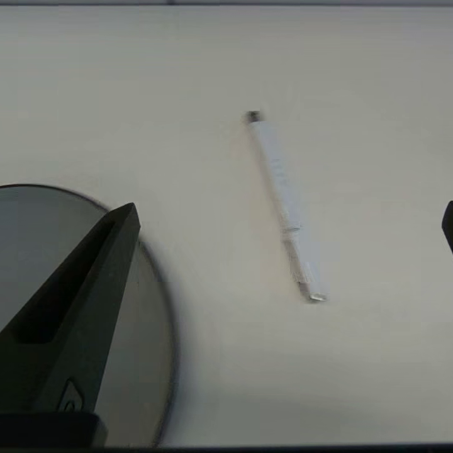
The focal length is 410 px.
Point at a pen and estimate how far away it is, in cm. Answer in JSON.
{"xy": [294, 234], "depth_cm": 27.3}
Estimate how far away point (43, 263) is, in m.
0.268
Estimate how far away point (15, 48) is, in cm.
33.1
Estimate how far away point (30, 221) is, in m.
0.269
